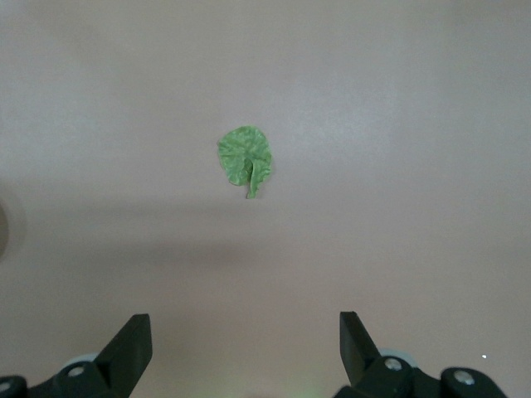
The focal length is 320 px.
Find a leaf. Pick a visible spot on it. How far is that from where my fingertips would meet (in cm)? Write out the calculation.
Where the fingertips would meet: at (246, 317), depth ≈ 16.4 cm
Leaf: at (244, 151), depth ≈ 61.9 cm
Ahead = object depth − fingertip depth = 61.9 − 16.4 = 45.5 cm
Right of the fingertips ≈ -3.4 cm
Down from the fingertips ≈ -15.4 cm
Total distance = √(ahead² + right² + down²) = √(45.5² + (-3.4)² + (-15.4)²) = 48.2 cm
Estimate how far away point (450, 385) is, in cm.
9.3
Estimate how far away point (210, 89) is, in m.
0.612
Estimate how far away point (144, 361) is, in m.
0.144
